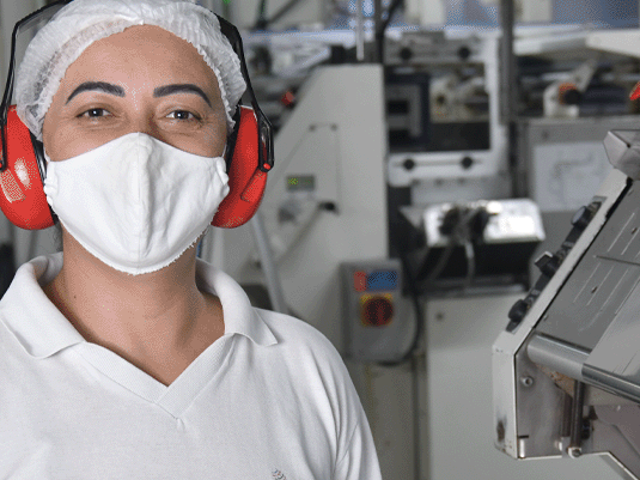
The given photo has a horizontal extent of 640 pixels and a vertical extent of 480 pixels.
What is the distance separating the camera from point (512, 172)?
3.17 m

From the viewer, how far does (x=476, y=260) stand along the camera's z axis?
116 inches

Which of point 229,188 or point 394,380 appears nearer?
point 229,188

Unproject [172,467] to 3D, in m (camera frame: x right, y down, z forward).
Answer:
(-0.13, 0.21, 1.09)

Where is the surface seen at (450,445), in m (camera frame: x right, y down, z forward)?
(0.33, 0.52, 2.97)

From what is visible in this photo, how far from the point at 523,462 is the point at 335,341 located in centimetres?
56

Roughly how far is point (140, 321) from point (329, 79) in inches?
71.8

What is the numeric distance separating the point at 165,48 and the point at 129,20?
5 cm

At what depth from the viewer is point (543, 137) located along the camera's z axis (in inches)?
120

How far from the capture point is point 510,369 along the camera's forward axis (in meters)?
1.59

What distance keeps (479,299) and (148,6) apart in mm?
1903

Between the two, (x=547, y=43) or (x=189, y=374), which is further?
(x=547, y=43)

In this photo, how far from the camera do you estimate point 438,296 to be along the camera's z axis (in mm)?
2974

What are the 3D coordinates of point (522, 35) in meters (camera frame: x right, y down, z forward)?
(0.58, -0.58, 3.44)

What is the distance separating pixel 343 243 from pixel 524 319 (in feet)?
4.53

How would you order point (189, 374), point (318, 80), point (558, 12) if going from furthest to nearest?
point (558, 12) → point (318, 80) → point (189, 374)

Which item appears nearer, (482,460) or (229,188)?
(229,188)

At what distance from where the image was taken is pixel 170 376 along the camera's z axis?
118cm

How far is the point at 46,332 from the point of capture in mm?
1130

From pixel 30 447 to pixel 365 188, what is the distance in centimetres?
197

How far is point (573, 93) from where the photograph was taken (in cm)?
307

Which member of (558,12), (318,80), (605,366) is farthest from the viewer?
(558,12)

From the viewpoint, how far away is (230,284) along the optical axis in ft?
4.24
